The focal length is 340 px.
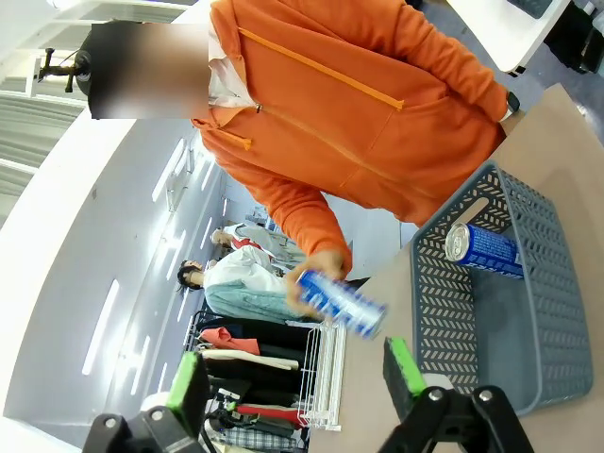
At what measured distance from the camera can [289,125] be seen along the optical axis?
0.58 m

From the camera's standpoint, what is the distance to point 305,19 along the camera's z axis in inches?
18.56

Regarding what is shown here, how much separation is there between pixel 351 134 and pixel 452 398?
53.6 centimetres

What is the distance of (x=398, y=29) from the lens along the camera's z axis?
47.7 cm

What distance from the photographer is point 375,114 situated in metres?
0.55

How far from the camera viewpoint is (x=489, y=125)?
1.858 feet

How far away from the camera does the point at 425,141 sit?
0.57m

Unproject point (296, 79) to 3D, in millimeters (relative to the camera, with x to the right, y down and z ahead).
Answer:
(0, -258, 524)

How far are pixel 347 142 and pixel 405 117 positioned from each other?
110 mm

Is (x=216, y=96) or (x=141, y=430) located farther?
(x=216, y=96)

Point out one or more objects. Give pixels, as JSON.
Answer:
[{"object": "held can", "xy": [344, 302]}, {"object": "basket", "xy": [491, 322]}]

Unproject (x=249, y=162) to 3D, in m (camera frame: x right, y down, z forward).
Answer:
(-0.097, -0.152, 0.688)

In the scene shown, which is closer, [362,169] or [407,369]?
[407,369]

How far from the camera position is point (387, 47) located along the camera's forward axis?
50.1 cm

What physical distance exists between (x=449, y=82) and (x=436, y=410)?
1.907ft

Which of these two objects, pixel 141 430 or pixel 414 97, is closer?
pixel 141 430

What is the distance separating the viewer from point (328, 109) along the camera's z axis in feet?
1.81

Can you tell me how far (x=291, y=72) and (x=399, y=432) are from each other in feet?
1.79
